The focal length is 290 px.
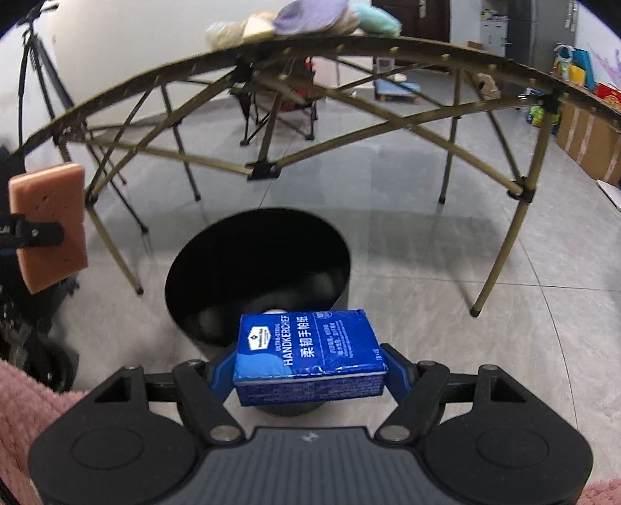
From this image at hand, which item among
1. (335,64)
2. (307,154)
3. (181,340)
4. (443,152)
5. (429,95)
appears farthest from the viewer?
(429,95)

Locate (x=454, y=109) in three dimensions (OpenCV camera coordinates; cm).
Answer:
(17.7, -21.4, 28.1)

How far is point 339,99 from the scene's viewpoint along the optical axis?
0.288 meters

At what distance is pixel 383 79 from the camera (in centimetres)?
56.1

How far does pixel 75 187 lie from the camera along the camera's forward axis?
0.544ft

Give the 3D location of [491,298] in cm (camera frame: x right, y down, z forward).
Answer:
(41.7, 4.1, 57.8)

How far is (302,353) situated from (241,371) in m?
0.028

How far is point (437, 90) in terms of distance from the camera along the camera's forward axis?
2016mm

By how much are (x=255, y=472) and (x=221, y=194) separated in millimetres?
1007

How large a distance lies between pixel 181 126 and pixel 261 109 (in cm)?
62.5

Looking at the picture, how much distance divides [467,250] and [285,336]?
2.300ft

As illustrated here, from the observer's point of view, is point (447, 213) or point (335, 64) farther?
point (335, 64)

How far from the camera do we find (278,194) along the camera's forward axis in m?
0.901

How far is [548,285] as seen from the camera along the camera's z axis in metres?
0.582

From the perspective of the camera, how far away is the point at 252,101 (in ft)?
4.204

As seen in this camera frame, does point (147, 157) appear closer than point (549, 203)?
No

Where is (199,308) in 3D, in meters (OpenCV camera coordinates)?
(-0.155, 0.038, 0.374)

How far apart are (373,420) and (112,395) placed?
45.4cm

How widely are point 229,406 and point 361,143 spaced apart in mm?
1114

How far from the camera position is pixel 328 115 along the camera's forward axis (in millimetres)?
1435

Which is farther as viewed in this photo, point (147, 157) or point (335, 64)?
point (335, 64)

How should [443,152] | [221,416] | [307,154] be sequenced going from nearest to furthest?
1. [221,416]
2. [307,154]
3. [443,152]

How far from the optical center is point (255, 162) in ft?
1.265
